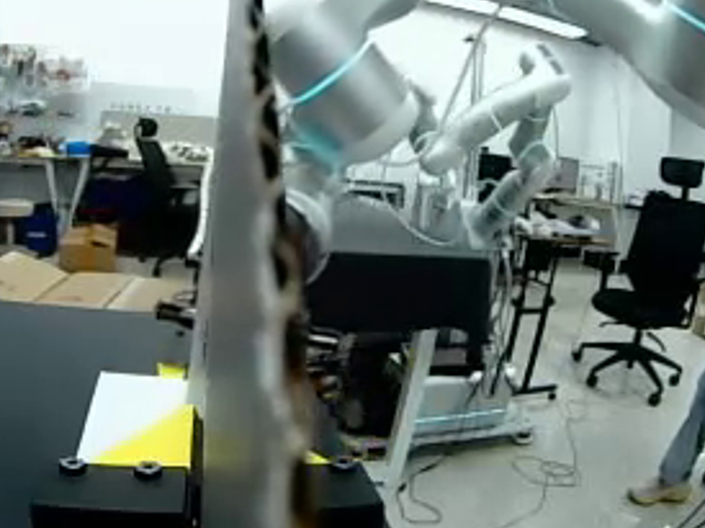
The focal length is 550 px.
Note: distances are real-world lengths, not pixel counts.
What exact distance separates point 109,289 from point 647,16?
4.703ft

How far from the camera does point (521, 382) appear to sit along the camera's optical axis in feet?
8.053

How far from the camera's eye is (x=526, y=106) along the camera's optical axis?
1373mm

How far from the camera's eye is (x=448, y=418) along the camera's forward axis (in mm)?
1795

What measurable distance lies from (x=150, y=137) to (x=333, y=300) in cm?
287.0

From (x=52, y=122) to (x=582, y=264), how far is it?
18.446 feet

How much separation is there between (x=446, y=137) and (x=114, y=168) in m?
3.362

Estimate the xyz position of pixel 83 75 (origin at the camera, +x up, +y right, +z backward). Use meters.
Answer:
(1.690, -2.349, -4.214)

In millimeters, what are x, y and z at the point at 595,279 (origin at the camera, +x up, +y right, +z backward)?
(-198, 2507, -5170)

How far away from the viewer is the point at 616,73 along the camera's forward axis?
18.204ft

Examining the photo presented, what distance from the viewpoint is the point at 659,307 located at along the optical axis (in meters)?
2.606

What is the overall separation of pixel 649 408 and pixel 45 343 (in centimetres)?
268.4

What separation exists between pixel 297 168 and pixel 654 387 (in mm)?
2862

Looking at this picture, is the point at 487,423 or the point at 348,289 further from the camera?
the point at 487,423

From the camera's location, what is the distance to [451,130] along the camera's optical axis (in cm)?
140.6

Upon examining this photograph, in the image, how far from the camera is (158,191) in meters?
3.713

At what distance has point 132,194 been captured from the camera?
387.1cm

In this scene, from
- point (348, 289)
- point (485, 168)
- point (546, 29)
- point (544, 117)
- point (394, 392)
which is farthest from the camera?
point (546, 29)

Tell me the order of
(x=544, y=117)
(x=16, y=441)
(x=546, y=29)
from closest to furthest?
(x=16, y=441)
(x=544, y=117)
(x=546, y=29)

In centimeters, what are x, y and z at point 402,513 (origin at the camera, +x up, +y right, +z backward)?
(-73.4, 18.4, -150.0)

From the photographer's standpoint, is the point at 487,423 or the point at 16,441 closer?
the point at 16,441

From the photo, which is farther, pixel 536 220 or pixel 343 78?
pixel 536 220

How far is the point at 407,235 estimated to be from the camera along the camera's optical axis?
5.239 ft
